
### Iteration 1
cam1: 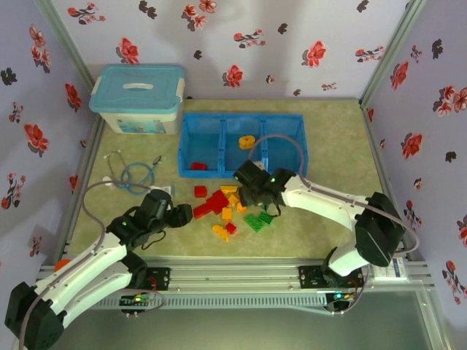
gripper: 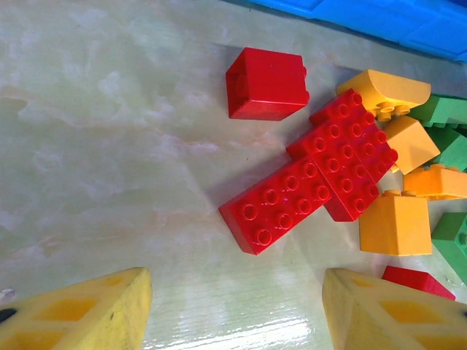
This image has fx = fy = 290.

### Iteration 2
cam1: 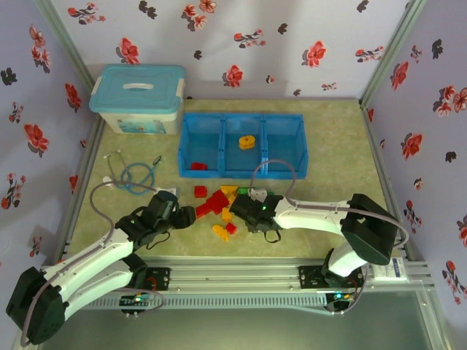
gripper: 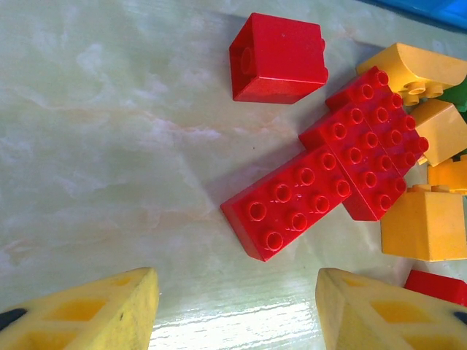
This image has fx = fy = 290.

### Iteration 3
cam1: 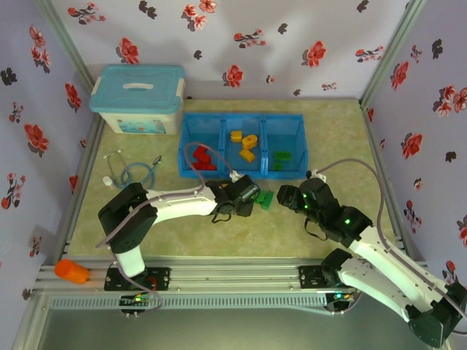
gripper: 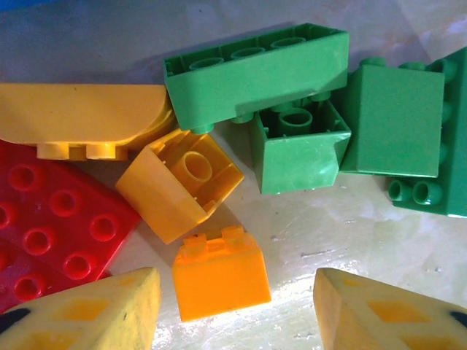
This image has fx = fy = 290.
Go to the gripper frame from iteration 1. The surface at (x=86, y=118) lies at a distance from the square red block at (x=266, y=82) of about 3.9 inches.
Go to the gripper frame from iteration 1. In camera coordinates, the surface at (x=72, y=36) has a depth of 6.1 inches.
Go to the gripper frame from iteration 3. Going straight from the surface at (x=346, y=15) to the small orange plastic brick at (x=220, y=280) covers 5.1 inches.
